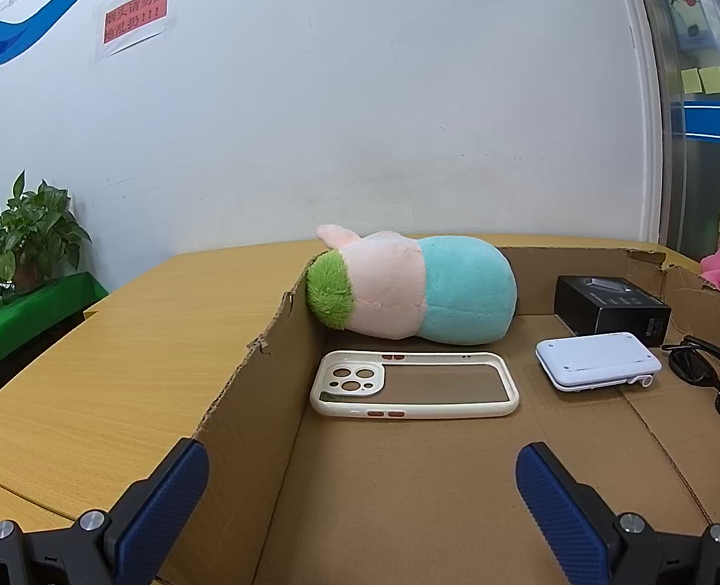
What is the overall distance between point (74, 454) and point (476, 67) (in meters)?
0.964

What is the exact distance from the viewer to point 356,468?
7.72 inches

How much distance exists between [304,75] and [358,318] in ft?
2.288

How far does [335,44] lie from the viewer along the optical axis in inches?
27.80

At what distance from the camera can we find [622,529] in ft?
0.166

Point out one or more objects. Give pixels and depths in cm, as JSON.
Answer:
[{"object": "black box", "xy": [612, 303], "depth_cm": 28.6}, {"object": "white phone case", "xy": [413, 385], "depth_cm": 26.8}]

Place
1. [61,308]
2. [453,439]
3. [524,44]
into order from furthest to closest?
[61,308], [524,44], [453,439]

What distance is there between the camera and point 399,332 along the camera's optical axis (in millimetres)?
306

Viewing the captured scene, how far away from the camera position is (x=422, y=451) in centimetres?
20.6

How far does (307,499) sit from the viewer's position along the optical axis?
0.175 m

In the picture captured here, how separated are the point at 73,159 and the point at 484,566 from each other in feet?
4.086

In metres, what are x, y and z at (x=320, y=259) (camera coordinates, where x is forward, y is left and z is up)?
(0.302, 0.032, 0.028)

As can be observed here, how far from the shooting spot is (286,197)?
838 millimetres

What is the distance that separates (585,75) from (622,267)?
26.46 inches

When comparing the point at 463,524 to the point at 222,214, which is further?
the point at 222,214

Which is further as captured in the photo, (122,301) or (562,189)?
(562,189)

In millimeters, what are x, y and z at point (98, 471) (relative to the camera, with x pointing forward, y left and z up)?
(188, 188, -121)

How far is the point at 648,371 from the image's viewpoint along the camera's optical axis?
22.0 cm
